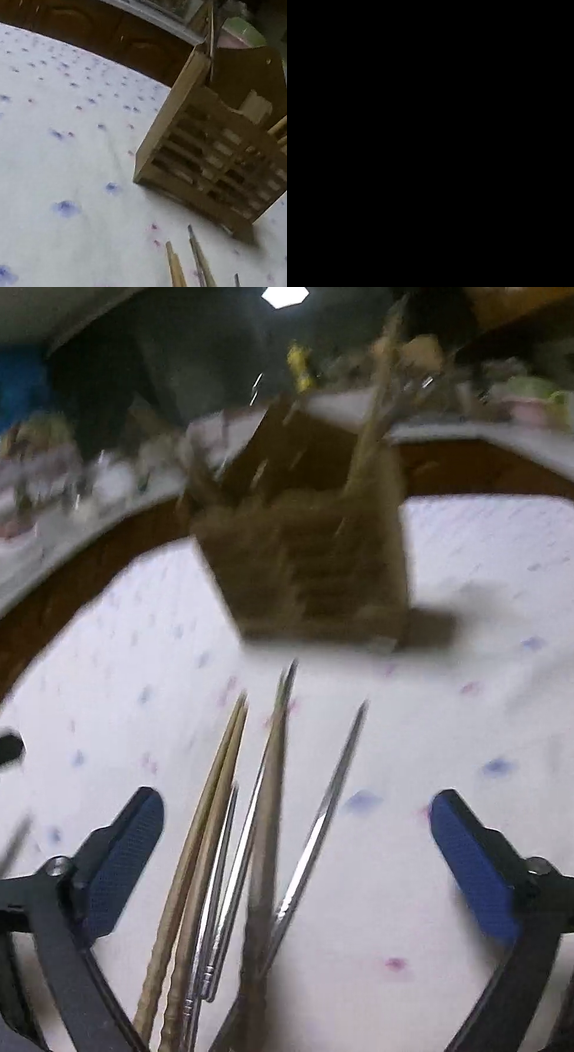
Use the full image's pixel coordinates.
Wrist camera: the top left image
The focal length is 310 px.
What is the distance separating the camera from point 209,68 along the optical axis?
10.05 inches

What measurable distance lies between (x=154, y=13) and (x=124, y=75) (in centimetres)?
97.8

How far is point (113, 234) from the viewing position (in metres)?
0.23

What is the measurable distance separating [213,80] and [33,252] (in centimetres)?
23.4

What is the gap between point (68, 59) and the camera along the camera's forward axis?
48.3cm

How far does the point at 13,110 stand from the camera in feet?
0.96

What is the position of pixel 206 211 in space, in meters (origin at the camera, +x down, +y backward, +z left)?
(0.067, -0.323, -0.068)

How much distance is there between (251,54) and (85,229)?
0.776 ft

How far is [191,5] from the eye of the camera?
65.58 inches

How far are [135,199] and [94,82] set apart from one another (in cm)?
22.9

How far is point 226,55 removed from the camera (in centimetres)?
30.3

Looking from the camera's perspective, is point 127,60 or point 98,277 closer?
point 98,277

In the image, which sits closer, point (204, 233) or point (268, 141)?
point (268, 141)

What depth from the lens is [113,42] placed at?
4.138ft

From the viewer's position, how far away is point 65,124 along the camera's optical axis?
320mm

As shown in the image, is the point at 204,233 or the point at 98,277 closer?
the point at 98,277

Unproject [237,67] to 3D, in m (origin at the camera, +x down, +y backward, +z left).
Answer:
(-0.080, -0.308, -0.099)

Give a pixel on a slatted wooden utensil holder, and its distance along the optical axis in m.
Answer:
[224,158], 0.290 m
